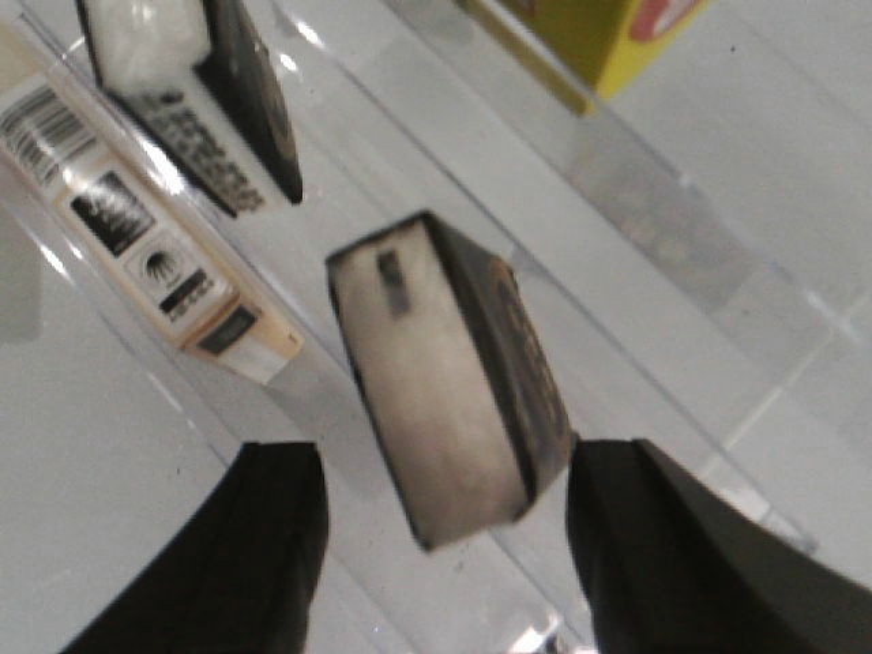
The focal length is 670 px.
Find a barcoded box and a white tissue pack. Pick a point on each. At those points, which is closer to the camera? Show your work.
Barcoded box: pixel (150, 247), depth ≈ 18.8 cm
White tissue pack: pixel (429, 390), depth ≈ 11.7 cm
Comparison: 11.7 < 18.8
Closer: white tissue pack
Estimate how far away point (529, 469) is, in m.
0.11
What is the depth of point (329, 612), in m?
0.25
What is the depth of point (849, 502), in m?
0.26
